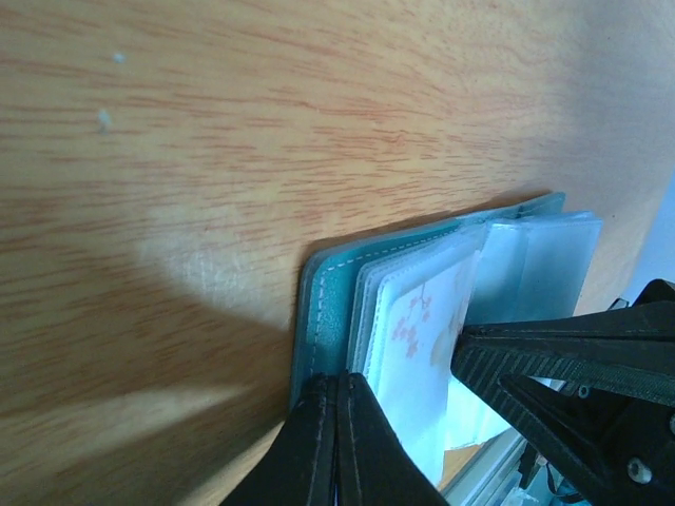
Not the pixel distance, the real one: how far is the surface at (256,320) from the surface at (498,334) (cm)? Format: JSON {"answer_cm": 9.0}
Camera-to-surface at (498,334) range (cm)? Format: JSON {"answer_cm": 13.5}
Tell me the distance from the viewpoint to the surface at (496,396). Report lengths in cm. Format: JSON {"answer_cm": 13.7}
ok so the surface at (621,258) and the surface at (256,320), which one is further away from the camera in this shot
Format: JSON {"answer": "surface at (621,258)"}
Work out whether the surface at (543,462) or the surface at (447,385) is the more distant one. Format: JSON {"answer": "surface at (543,462)"}
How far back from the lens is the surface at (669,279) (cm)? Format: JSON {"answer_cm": 58.9}
